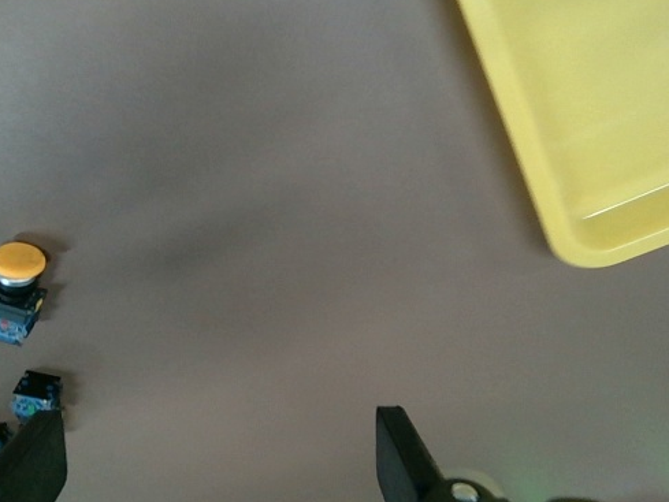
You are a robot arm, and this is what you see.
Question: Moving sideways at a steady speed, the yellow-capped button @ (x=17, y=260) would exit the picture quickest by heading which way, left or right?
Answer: left

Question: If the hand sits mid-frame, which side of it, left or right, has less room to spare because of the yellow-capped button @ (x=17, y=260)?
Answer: left

